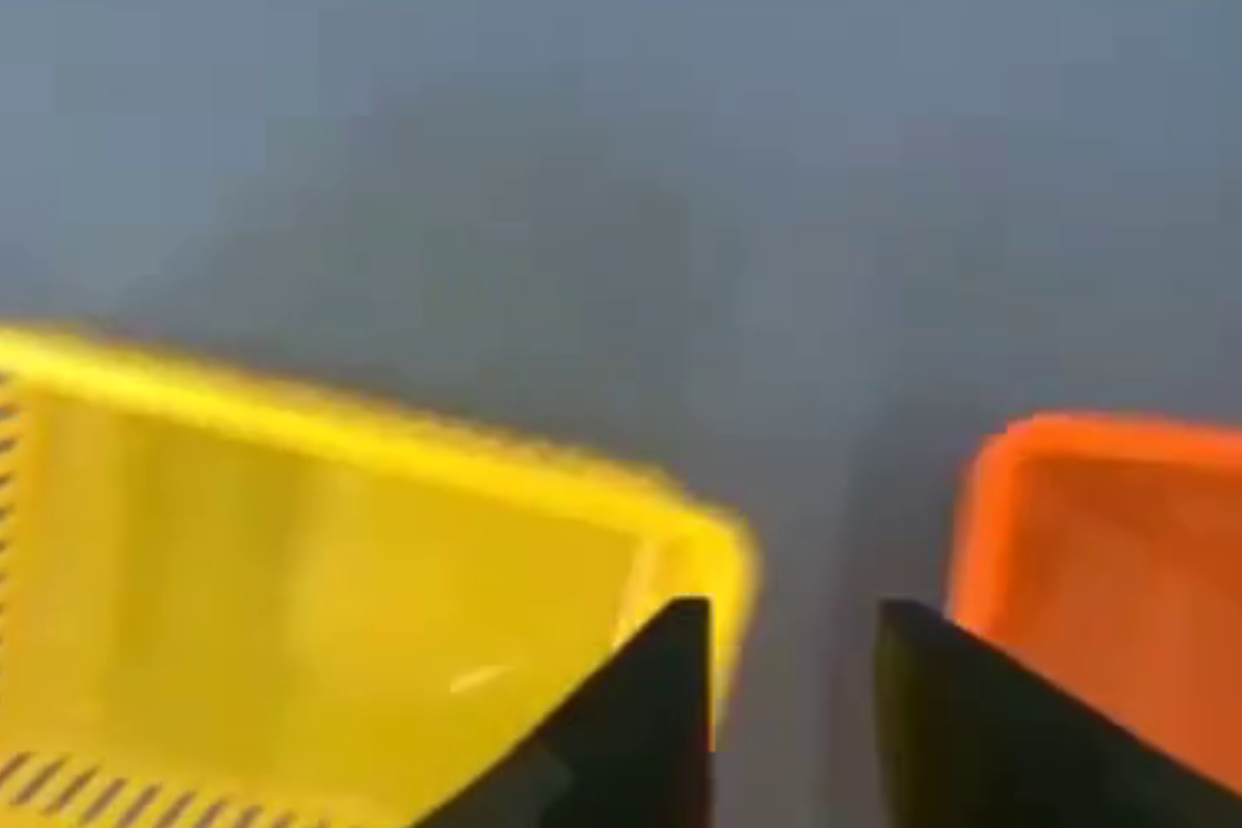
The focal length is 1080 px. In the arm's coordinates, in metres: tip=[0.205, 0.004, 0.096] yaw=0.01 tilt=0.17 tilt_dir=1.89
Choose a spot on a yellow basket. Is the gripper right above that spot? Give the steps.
Yellow basket: pixel (154, 611)
Going straight down, the gripper lands at: (779, 452)
Error right in the image ~ -0.136 m
Error up in the image ~ -0.036 m
Image right, in the arm's axes = (cos(yaw), sin(yaw)) = (cos(0.01), sin(0.01)) = (1.000, 0.010)
Image up, in the arm's axes = (-sin(yaw), cos(yaw)) = (-0.010, 1.000)
Move = error right * image right + error up * image up = -0.136 * (1.000, 0.010) + (-0.036) * (-0.010, 1.000) = (-0.136, -0.037) m
New position = tip + move = (0.205, 0.004) + (-0.136, -0.037) = (0.069, -0.033) m
Length of the move = sqrt((-0.136)**2 + (-0.037)**2) = 0.141 m
Lined up (within 0.02 m)? 0.141 >= 0.02, so no
